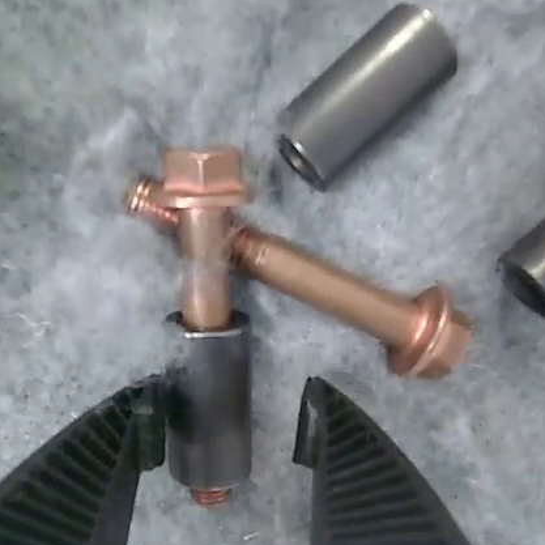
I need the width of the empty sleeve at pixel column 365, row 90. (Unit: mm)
That'd be about 17 mm.
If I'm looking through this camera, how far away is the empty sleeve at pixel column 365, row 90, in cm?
Around 11.6 cm.
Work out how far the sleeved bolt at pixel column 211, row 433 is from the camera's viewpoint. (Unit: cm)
I'd say 12.3 cm.
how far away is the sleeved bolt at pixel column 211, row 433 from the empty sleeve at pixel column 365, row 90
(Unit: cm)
Estimated: 7.6 cm.
